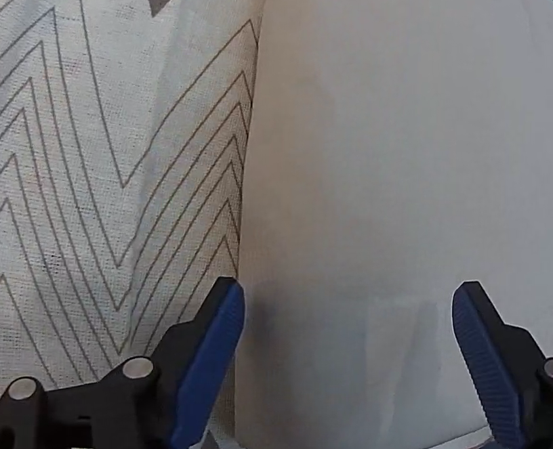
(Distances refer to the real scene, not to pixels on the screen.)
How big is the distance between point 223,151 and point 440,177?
0.285 ft

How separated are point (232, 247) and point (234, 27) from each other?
94mm

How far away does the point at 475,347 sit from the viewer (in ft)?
0.293

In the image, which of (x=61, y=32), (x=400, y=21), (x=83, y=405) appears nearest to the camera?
(x=83, y=405)

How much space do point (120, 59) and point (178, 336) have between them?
0.328 ft

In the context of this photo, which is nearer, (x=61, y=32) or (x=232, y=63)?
(x=61, y=32)

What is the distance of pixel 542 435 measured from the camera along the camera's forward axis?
5.7 centimetres

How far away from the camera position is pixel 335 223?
0.132 metres

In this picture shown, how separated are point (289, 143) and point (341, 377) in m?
0.076

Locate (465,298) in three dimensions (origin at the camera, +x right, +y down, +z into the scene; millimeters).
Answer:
(48, 20, 99)

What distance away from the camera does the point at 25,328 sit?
11.5 centimetres

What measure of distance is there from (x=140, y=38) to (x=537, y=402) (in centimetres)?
16.3

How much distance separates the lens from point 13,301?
11.3 centimetres

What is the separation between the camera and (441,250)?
0.151 meters

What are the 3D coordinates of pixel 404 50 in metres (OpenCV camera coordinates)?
(0.051, -0.071, 0.154)

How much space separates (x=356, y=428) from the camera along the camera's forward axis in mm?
120

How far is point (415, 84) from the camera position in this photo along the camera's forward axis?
0.155 metres

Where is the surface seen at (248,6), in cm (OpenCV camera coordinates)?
(-1.6, -9.8, 17.2)

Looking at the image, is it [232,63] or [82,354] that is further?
[232,63]

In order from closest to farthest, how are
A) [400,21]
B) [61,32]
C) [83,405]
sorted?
[83,405], [61,32], [400,21]

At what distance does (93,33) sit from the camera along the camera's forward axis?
0.128 m

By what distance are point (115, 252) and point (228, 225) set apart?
4.7cm

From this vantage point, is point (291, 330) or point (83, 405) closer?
point (83, 405)
